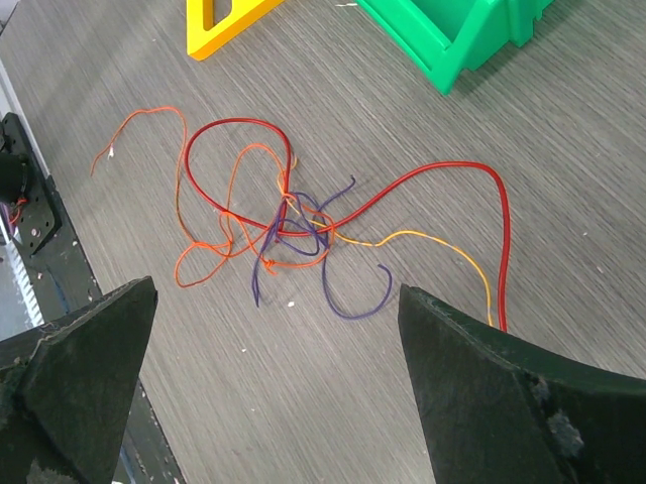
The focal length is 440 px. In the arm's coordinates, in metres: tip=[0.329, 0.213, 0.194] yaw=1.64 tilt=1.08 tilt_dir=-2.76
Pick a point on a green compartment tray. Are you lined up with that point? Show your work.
Green compartment tray: at (471, 34)
Spot straight below the gripper: (407, 292)
Offset right in the picture ≈ 0.056 m
Offset up in the picture ≈ 0.138 m
Picture right, in the arm's axes = (cos(yaw), sin(yaw)) = (cos(1.64), sin(1.64)) = (-0.069, 0.998)
Picture up, in the arm's axes = (-sin(yaw), cos(yaw)) = (-0.998, -0.069)
Move = offset right × picture right + offset up × picture up = 0.056 × (-0.069, 0.998) + 0.138 × (-0.998, -0.069) = (-0.142, 0.046) m
Goal = tip + move = (0.329, 0.213) + (-0.142, 0.046) = (0.187, 0.259) m
Length of the move = √((-0.142)² + 0.046²) = 0.149 m
Lined up (within 0.02 m)? 0.149 ≥ 0.02, so no
